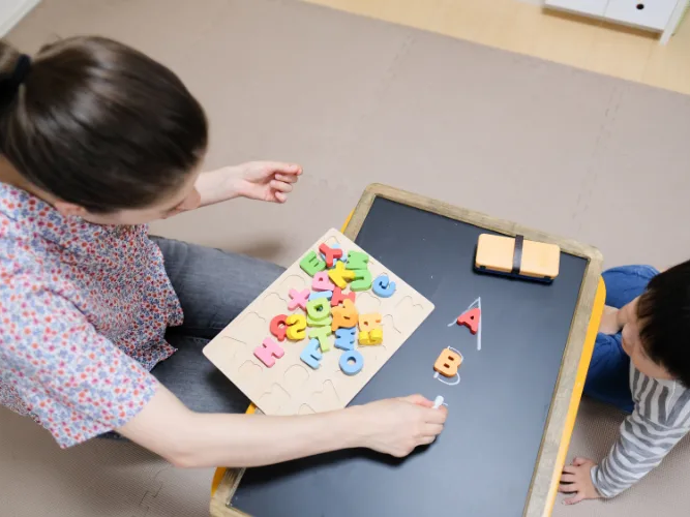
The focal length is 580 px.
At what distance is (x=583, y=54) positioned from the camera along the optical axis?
194 cm

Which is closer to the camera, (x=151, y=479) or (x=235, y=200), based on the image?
(x=151, y=479)

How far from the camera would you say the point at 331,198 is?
168cm

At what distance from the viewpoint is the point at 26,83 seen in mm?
652

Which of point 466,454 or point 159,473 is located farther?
point 159,473

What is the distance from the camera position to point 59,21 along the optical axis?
2.11 m

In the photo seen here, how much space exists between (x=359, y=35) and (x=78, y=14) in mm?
1033

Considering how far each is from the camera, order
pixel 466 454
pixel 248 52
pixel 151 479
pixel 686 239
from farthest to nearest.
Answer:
pixel 248 52, pixel 686 239, pixel 151 479, pixel 466 454

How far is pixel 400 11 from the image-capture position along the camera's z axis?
6.84 feet

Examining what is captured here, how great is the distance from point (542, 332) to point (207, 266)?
0.66 meters

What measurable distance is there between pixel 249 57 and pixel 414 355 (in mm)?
1431

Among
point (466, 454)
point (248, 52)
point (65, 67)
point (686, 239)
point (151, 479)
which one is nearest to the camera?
point (65, 67)

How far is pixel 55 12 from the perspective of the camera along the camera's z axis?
2146 mm

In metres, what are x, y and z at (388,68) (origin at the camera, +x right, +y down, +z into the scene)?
(0.15, -0.63, 1.93)

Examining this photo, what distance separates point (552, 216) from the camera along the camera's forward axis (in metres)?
1.61

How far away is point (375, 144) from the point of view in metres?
1.78

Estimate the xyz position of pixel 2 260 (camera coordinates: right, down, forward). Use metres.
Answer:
(-0.42, 0.00, 0.72)

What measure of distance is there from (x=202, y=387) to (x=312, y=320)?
0.89 feet

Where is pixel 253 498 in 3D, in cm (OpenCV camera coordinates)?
(-13, 34, 82)

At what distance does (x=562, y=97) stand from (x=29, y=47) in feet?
5.98

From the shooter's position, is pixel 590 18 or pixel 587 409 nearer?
pixel 587 409

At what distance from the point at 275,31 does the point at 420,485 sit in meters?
1.70

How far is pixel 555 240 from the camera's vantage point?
100 cm
